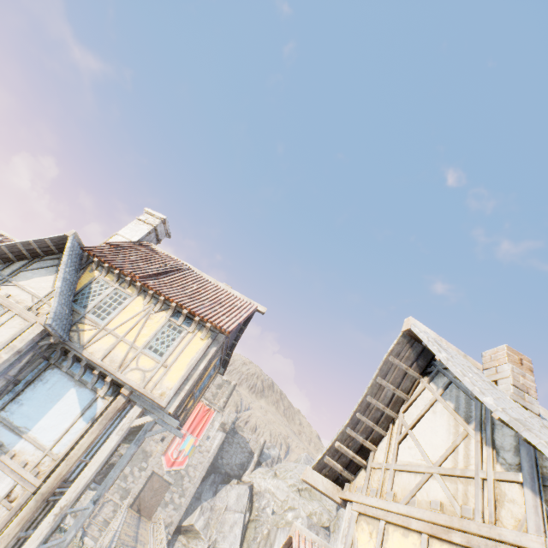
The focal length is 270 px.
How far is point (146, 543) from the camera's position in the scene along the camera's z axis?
2456 centimetres

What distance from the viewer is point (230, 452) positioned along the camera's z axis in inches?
1620

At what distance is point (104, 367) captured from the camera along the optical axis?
8.70 metres

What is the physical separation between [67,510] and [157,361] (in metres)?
4.11

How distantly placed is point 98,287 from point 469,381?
11385mm

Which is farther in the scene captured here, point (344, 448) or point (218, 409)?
point (218, 409)

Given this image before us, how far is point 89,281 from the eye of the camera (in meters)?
10.3

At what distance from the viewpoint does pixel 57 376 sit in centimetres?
885

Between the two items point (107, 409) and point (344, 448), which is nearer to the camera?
point (344, 448)

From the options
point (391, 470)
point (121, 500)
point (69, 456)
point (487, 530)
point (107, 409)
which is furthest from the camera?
point (121, 500)

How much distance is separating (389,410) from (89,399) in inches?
347

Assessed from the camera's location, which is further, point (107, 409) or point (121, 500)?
point (121, 500)

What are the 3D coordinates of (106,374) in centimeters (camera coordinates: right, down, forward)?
(-539, 324, 883)

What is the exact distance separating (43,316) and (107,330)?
1950 millimetres

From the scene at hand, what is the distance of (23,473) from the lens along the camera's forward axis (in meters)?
7.34

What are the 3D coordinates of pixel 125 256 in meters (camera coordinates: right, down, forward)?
(-6.39, -0.76, 11.79)

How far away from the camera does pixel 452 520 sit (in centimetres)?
348

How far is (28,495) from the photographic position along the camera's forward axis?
281 inches

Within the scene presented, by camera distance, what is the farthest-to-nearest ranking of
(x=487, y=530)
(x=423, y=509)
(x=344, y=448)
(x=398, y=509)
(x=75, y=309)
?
(x=75, y=309) > (x=344, y=448) > (x=398, y=509) > (x=423, y=509) > (x=487, y=530)

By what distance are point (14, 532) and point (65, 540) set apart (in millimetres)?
2733

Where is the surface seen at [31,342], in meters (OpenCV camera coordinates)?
(-7.38, 2.07, 8.33)

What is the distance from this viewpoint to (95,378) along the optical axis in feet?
29.0

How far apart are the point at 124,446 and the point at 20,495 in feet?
117
